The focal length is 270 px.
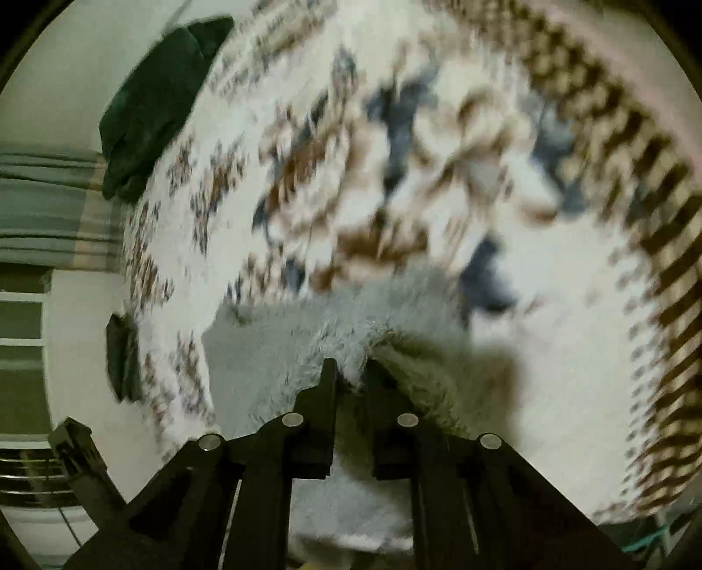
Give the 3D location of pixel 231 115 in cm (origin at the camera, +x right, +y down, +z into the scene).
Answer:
(-20.7, -31.9, 35.7)

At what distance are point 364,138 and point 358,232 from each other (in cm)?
9.3

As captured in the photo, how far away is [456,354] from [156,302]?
0.600 m

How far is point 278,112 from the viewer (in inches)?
11.34

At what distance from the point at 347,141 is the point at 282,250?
129 mm

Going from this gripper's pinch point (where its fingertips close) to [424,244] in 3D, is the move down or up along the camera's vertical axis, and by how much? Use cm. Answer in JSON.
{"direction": "up", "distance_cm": 7.6}

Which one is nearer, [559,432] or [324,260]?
[559,432]

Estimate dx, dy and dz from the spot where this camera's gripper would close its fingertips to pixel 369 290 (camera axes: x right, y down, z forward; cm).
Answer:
(1.4, -4.2, 8.4)

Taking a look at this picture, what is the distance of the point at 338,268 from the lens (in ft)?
0.766

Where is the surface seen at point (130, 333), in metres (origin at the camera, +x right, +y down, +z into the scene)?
(-0.722, 0.119, 0.662)

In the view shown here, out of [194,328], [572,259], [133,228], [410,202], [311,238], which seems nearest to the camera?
[572,259]

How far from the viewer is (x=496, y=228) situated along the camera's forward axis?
16.3 centimetres

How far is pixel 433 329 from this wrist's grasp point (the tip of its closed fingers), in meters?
0.083

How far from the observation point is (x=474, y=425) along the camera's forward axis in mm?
167

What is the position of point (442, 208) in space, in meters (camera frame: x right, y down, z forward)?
(0.068, -0.065, 0.183)

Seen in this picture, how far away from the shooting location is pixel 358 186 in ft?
0.731

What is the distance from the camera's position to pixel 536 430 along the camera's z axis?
0.485 feet

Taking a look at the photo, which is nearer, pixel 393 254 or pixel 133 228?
pixel 393 254

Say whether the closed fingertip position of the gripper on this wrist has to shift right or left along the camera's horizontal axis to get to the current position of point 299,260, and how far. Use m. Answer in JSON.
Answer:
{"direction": "left", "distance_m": 0.050}

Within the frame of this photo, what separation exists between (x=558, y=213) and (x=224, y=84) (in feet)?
2.061

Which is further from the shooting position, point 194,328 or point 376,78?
point 194,328

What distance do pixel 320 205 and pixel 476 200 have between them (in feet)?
0.467

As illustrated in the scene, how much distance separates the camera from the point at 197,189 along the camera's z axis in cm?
39.3

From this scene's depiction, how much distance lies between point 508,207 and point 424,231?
6.7 centimetres

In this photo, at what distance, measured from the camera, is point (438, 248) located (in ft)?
0.613

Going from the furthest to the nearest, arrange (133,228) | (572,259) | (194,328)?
(133,228), (194,328), (572,259)

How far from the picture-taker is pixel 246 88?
34.2cm
